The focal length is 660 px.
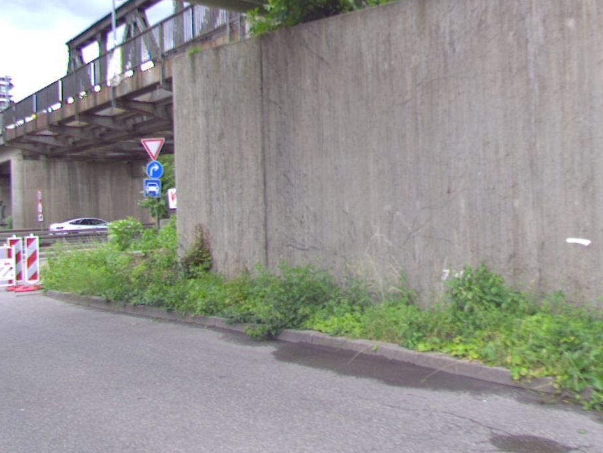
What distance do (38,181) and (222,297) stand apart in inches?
1553

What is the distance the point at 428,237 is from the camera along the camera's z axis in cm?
787

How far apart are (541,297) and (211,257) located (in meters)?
6.69

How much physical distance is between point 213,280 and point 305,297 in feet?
12.7

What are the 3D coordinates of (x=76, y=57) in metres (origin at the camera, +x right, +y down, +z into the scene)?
(-12.88, -9.63, 41.13)

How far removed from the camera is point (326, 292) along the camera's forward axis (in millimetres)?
8239

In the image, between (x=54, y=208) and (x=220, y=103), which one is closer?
(x=220, y=103)

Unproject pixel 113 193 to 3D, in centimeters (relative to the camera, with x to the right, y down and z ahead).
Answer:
(-1268, -230, 4850)

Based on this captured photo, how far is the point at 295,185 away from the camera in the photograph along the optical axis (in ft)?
32.4

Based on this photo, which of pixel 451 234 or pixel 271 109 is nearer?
pixel 451 234

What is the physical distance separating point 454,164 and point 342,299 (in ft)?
7.12

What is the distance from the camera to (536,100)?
21.4 ft

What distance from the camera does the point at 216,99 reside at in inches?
453

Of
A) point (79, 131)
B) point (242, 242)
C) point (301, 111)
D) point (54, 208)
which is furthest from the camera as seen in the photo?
point (54, 208)

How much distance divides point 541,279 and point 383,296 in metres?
2.41

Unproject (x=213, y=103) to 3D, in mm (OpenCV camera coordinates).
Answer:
(-1445, -2029, 11579)

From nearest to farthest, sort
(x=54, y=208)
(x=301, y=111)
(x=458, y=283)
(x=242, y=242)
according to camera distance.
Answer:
(x=458, y=283), (x=301, y=111), (x=242, y=242), (x=54, y=208)

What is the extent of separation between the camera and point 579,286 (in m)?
6.28

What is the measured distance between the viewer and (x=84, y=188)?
155ft

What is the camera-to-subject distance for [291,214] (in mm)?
9986

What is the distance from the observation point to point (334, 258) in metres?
9.21

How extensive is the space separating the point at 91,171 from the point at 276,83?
39938 millimetres

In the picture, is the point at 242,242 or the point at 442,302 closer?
the point at 442,302
